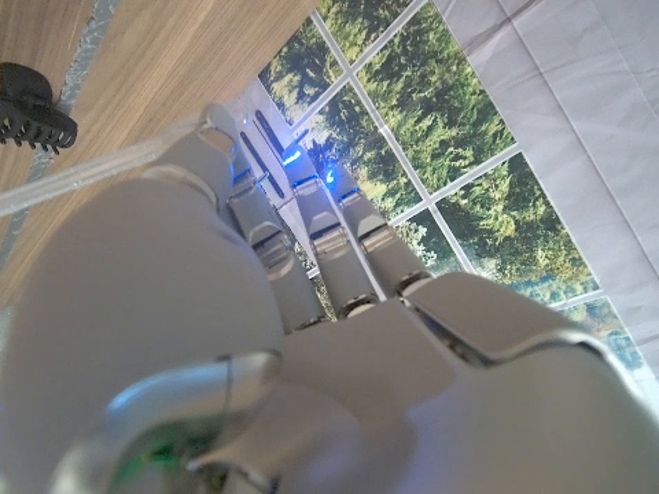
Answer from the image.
[request] Depth of pixel [575, 37] from the viewer in centimeters? Answer in JSON.
[reply] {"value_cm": 34.7}
[request] Depth of pixel [603, 298] from the viewer in centimeters? Answer in JSON.
[reply] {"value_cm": 41.1}
[request] Depth of pixel [625, 180] from the viewer in centimeters? Answer in JSON.
[reply] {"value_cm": 36.9}
[request] Depth of pixel [472, 207] from the viewer in centimeters? Answer in JSON.
[reply] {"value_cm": 43.0}
[request] Depth of pixel [581, 121] from the viewer in centimeters? Answer in JSON.
[reply] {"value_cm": 36.5}
[request] Depth of pixel [570, 89] from the viewer in centimeters? Answer in JSON.
[reply] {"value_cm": 36.0}
